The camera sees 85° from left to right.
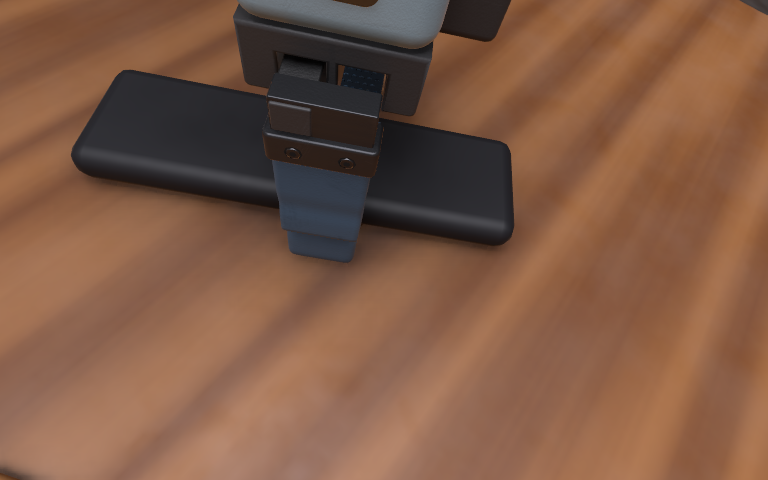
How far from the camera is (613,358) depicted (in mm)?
187

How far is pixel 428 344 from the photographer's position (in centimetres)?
17.7

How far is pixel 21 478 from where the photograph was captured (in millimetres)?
136

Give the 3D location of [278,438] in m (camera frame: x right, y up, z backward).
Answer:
(-0.038, -0.072, -0.152)

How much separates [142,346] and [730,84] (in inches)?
15.61

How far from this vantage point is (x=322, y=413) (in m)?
0.158

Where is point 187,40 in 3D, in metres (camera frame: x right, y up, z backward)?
(-0.112, 0.114, -0.238)

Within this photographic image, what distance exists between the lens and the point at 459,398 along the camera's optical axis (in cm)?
16.9

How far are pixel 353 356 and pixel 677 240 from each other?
0.604ft

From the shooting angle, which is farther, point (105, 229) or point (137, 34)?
point (137, 34)

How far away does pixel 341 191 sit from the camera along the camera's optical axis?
0.429 ft

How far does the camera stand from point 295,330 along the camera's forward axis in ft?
0.562

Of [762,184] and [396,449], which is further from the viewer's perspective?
[762,184]

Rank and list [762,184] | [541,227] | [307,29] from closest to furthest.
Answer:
[307,29] < [541,227] < [762,184]

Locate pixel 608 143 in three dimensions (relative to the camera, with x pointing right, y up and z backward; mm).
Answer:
(135, 58, -251)

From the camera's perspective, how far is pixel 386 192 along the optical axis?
0.188m

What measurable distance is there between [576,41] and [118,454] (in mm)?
346

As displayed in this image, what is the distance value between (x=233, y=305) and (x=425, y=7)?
0.133 metres

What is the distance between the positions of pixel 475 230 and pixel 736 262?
0.151 m

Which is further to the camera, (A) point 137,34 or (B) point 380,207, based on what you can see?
(A) point 137,34

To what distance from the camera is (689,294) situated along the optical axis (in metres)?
0.209

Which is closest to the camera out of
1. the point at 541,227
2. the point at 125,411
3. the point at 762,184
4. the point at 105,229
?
the point at 125,411

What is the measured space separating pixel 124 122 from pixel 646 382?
0.257 metres
